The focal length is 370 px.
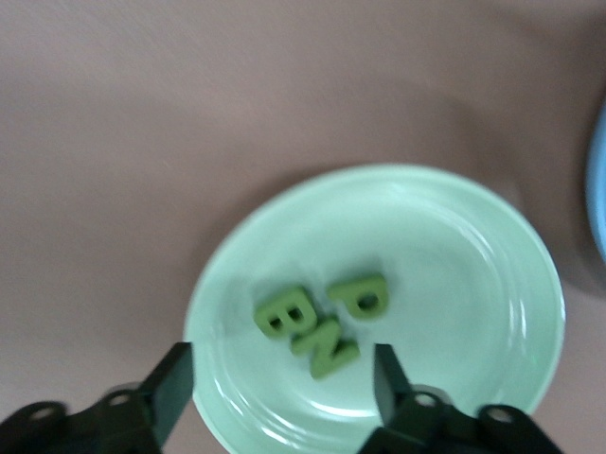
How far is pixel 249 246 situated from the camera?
0.178 meters

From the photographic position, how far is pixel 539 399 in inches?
7.78

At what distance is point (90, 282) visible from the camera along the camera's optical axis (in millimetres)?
199

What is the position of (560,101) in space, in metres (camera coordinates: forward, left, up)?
(0.185, -0.129, 0.066)

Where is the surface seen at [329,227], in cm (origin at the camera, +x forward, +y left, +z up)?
(18.7, -1.2, 0.2)

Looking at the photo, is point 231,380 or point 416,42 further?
point 231,380

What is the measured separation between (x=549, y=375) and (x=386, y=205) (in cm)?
12.7

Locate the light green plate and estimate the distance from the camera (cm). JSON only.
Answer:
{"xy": [454, 236], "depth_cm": 19.0}

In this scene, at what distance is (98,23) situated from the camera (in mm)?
163

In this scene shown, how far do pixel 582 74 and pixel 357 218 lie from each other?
134 mm

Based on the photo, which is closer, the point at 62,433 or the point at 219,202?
the point at 62,433

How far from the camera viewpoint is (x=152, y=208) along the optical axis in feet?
0.620

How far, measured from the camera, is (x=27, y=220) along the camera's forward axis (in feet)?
0.612

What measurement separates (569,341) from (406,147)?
6.52 inches

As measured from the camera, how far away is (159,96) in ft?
0.569

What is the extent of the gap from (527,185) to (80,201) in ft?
0.772

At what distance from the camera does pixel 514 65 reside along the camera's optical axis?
179 millimetres

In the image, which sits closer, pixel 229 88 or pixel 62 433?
pixel 62 433
